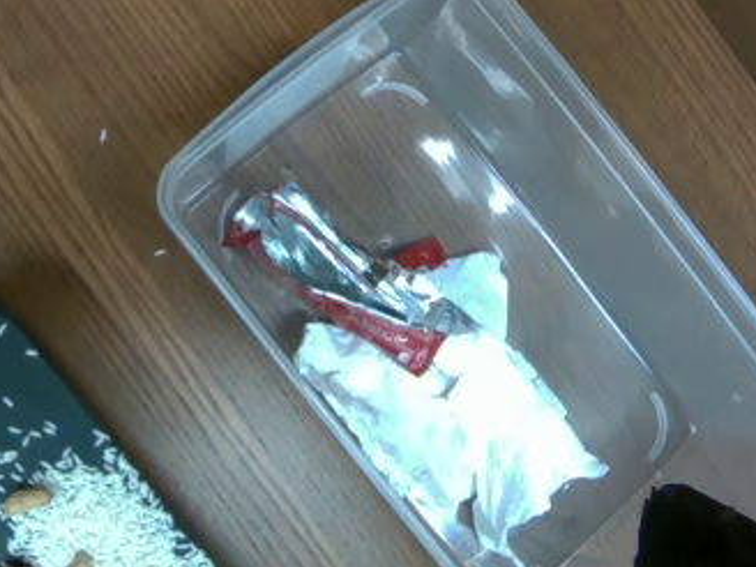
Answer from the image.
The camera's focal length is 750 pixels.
The forward distance from the fingertips along the gripper's axis to the napkin at (469,434) is 0.249 metres.
Measured against the claw, the napkin at (469,434) lies right.
